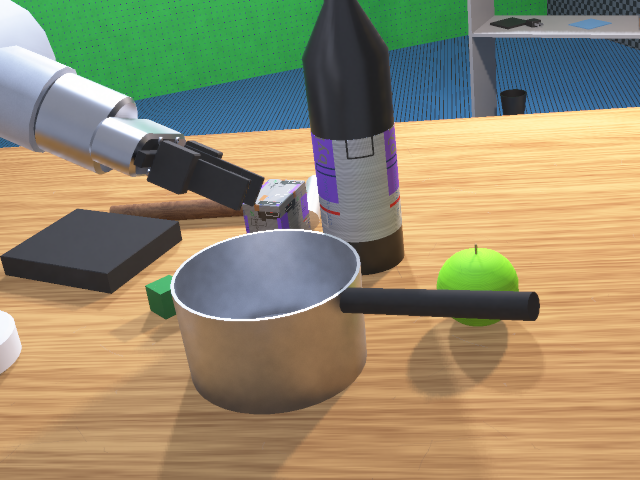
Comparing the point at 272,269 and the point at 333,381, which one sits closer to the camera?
the point at 333,381

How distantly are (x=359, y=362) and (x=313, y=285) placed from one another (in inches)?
4.55

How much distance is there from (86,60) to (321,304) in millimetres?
3788

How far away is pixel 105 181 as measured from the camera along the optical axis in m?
1.331

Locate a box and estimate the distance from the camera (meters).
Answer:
[92,250], 1.059 meters

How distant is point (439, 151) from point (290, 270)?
1.514 ft

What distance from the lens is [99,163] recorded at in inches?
24.13

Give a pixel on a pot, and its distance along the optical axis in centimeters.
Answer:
[304,339], 75.6 centimeters

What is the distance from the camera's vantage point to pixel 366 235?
96.7cm

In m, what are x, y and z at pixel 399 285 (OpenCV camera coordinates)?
(0.083, 0.048, 0.959)

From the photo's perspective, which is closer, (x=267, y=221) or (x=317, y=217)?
(x=267, y=221)

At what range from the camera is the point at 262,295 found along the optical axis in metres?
0.916

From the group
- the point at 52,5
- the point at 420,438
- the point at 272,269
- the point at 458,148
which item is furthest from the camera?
the point at 52,5

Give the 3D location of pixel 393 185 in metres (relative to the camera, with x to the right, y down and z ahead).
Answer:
(0.077, -0.057, 0.963)

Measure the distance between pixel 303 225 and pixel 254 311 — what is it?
0.133 m

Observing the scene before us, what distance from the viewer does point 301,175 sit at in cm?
126.8

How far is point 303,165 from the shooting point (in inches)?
51.22

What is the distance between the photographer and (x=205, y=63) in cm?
444.9

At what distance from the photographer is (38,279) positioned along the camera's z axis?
1060mm
